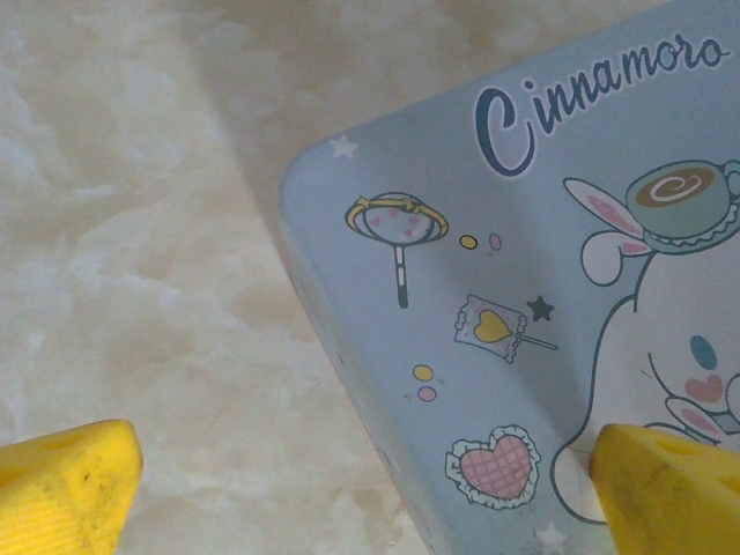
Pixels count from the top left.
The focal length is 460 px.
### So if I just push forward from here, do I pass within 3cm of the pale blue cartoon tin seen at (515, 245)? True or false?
False

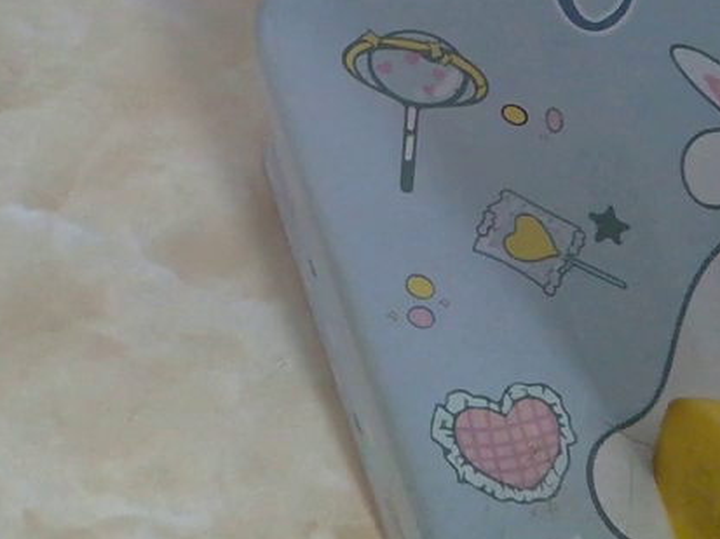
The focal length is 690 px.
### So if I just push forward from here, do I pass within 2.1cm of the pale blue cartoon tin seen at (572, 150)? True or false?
False

